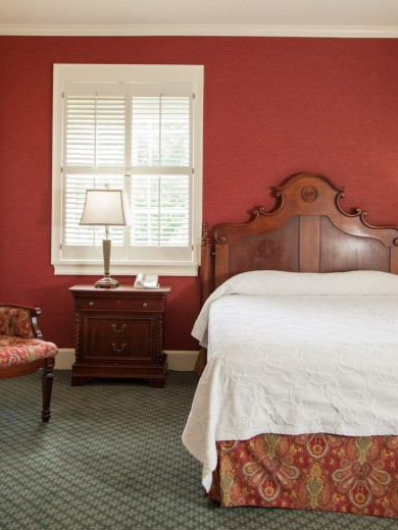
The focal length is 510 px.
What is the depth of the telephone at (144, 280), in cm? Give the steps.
Opposite edges: (133, 283), (159, 284)
Actual span parallel to the image plane ≈ 20.0 cm
Apparent span = √((159 - 133)² + (284 - 283)²) = 26 px
Distance = focal length · actual span / apparent span = 510 · 20.0 / 26 = 392.3 cm
